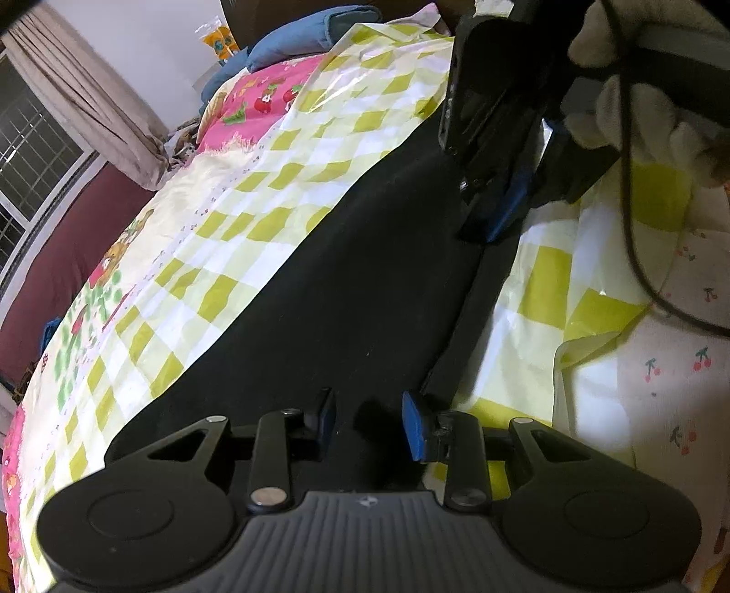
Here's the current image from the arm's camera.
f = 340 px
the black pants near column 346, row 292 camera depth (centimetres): 20.2
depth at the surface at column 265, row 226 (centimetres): 39.2
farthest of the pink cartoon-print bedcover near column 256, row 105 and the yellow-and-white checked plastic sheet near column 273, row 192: pink cartoon-print bedcover
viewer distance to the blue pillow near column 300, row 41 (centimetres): 56.2
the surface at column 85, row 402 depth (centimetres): 39.7
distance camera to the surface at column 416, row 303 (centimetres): 18.9
